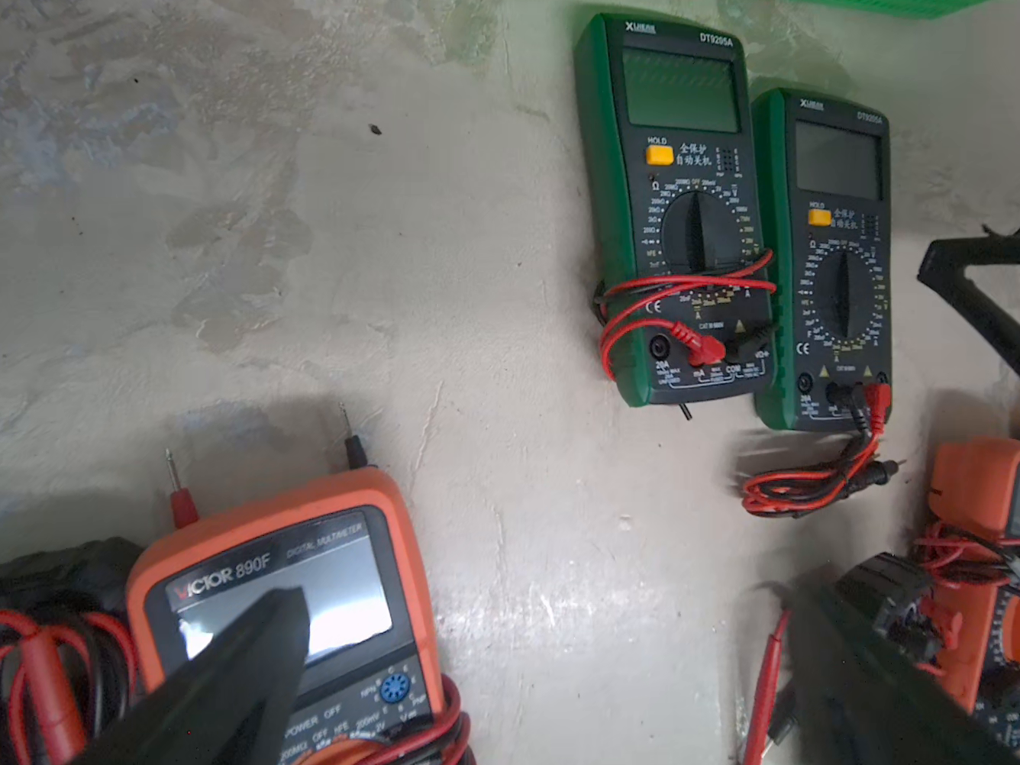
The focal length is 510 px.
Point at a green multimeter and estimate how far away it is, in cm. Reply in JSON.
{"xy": [822, 141], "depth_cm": 26.9}
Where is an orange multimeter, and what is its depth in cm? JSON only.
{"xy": [328, 542], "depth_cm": 16.2}
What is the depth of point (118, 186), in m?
0.183
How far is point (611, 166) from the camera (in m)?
0.225
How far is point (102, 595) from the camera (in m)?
0.155
